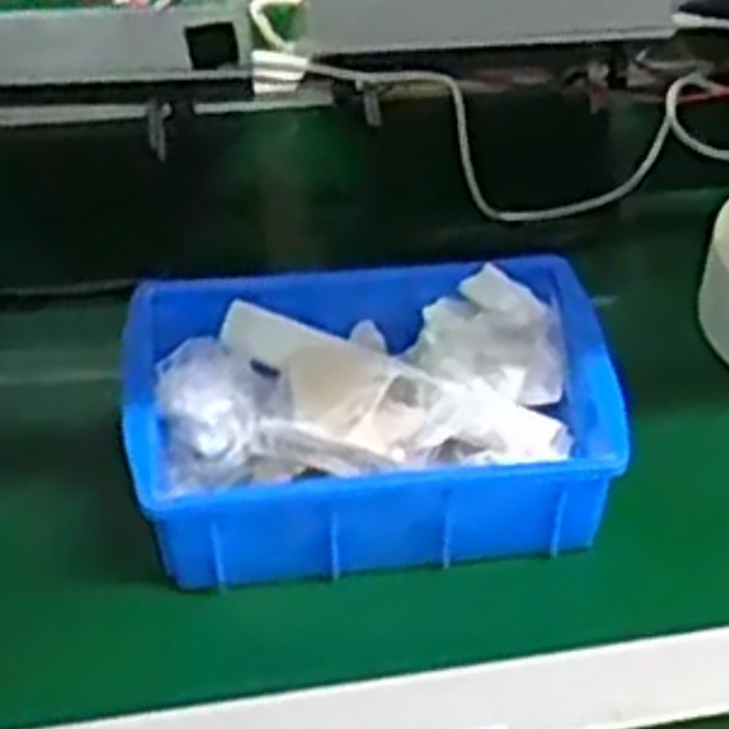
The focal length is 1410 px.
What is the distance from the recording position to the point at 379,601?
2.345 feet

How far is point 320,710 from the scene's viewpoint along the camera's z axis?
55.7 centimetres

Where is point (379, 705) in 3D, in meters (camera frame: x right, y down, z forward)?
(0.006, 0.137, 0.558)

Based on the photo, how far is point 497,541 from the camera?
59.5cm

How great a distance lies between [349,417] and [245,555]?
0.236ft

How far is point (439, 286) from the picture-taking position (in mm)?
642

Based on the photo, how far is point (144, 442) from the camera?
58.3 centimetres

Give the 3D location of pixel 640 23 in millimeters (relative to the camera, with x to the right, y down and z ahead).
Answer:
(145, -177, 743)

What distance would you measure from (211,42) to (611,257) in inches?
10.57

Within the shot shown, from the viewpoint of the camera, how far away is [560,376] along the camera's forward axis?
2.024ft

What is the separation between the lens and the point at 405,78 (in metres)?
0.782

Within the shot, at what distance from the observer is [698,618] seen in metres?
0.700

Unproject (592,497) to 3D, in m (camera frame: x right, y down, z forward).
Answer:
(0.094, 0.055, 0.576)

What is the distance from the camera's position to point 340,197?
82.2 centimetres

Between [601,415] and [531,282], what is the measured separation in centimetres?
8.1

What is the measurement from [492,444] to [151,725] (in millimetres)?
180
